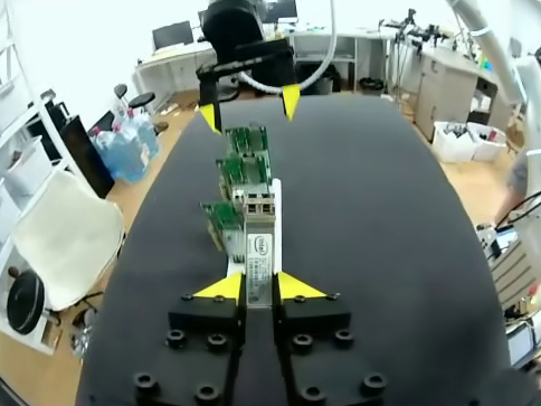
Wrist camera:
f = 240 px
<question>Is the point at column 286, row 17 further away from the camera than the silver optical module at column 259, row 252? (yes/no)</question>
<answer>yes</answer>
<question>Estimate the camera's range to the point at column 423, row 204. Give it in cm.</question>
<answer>38.8cm</answer>
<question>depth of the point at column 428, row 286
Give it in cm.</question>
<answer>28.4cm</answer>
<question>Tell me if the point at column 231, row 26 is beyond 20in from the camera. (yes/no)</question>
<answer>no</answer>
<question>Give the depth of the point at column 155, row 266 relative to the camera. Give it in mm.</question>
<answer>357mm</answer>
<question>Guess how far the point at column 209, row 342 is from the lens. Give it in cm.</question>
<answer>6.5cm</answer>
